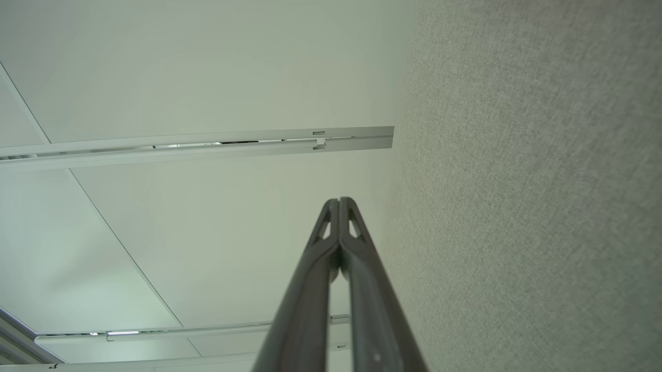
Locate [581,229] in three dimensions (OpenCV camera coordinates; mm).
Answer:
(123, 22, 119)

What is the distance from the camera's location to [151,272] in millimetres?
841

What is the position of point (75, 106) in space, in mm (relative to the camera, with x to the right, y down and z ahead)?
(-596, -183, 569)

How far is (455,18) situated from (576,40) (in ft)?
0.419

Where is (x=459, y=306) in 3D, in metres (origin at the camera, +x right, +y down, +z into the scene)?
(0.119, 0.112, 0.229)

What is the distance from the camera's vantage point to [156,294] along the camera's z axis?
904 millimetres

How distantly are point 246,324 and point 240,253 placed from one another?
422mm

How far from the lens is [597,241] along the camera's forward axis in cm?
11.2

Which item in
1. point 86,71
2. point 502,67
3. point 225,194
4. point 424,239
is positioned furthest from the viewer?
point 225,194

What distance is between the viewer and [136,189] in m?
0.679

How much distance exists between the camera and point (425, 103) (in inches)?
11.24

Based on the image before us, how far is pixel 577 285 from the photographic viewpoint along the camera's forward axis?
12.2 cm

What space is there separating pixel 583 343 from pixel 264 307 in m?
1.049

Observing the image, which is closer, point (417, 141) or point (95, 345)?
point (417, 141)

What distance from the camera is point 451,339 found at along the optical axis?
0.247m

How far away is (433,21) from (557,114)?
0.189 m

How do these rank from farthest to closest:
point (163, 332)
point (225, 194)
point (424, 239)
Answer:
point (163, 332) > point (225, 194) > point (424, 239)

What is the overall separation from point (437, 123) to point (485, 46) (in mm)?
86

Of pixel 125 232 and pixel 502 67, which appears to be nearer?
pixel 502 67

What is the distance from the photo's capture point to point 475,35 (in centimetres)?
18.9

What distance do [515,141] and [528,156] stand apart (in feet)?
0.047

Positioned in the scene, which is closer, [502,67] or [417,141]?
[502,67]

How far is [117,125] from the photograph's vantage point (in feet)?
1.974
